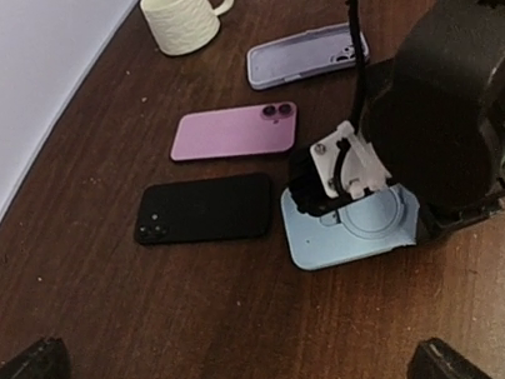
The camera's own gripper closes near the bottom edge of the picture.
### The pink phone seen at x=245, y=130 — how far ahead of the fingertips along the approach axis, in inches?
14.7 inches or so.

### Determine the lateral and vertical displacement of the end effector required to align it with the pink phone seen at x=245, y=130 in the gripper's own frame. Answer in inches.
It's 0.2 inches to the right and 3.4 inches down in the gripper's frame.

